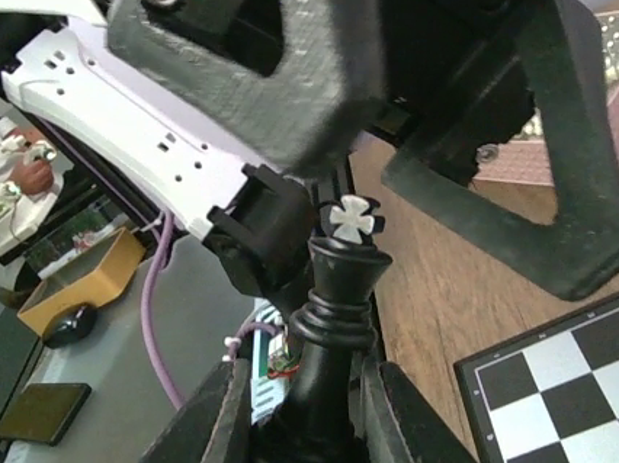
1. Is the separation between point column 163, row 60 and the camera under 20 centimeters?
Yes.
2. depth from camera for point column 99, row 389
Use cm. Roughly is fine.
69 centimeters.
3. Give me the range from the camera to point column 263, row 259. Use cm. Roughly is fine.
44 centimeters.
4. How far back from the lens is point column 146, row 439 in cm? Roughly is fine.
57 centimeters.
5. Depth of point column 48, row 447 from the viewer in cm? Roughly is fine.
66 centimeters.
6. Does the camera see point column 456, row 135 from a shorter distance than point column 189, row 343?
Yes.
